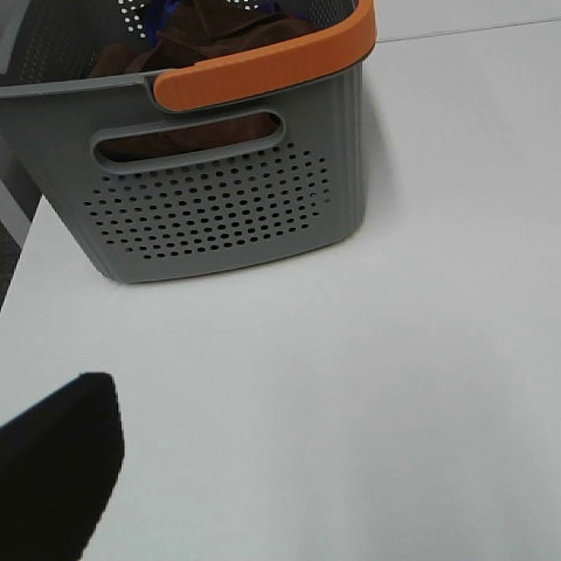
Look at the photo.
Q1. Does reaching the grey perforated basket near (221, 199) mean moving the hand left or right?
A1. left

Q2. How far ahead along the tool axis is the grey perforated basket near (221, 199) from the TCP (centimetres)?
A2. 29.6 centimetres

